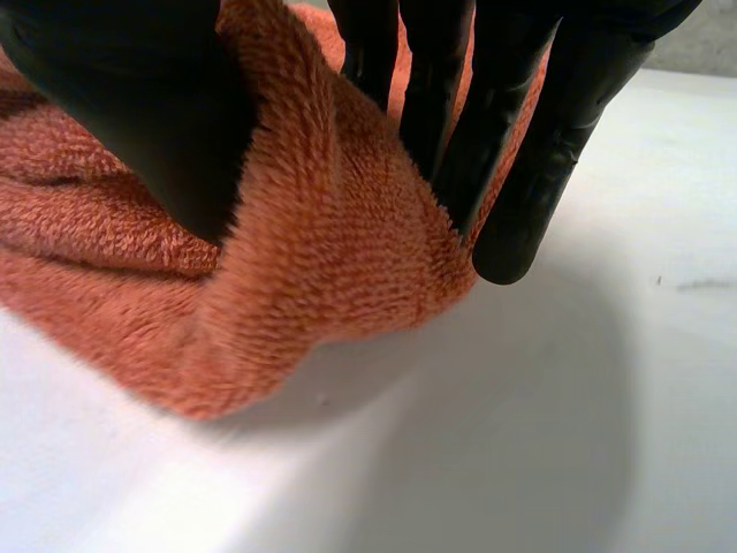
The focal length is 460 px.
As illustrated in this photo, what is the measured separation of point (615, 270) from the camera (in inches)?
6.04

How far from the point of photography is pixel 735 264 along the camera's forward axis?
0.158 m

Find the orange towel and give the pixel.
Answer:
(323,265)

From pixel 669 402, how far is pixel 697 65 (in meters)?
0.574

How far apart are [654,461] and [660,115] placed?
31.3cm

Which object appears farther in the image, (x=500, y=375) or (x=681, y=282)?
(x=681, y=282)

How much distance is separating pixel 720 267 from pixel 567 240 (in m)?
0.050

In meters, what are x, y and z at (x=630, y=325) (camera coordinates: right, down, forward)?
(0.077, 0.015, 0.130)

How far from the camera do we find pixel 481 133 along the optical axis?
125 mm

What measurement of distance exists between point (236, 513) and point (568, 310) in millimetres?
105

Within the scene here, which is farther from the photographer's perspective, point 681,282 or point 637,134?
point 637,134

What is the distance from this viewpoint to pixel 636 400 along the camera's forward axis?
4.24 inches

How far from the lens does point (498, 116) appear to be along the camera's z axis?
123 mm

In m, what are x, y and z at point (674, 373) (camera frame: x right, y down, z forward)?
(0.079, 0.026, 0.114)

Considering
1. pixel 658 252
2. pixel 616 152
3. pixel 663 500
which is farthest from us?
pixel 616 152

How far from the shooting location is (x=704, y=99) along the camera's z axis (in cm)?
37.3

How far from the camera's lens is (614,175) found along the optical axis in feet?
0.736

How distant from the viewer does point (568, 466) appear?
0.314 feet
